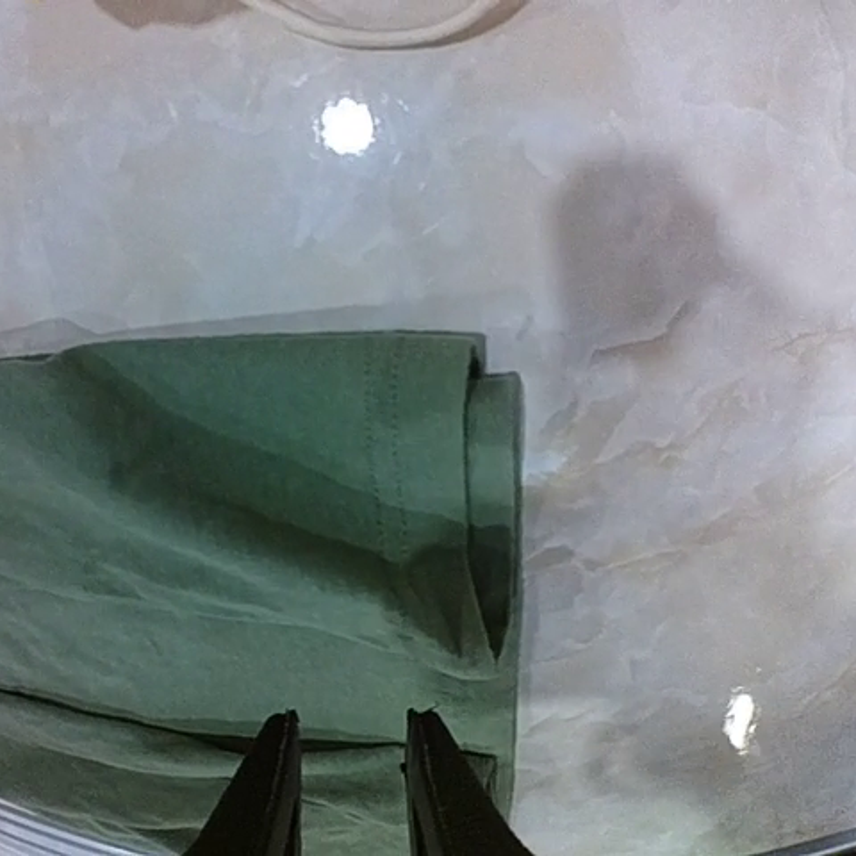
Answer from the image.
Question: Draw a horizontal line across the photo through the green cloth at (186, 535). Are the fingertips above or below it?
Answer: below

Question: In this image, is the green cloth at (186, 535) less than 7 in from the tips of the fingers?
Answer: yes

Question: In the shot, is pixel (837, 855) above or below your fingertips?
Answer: below

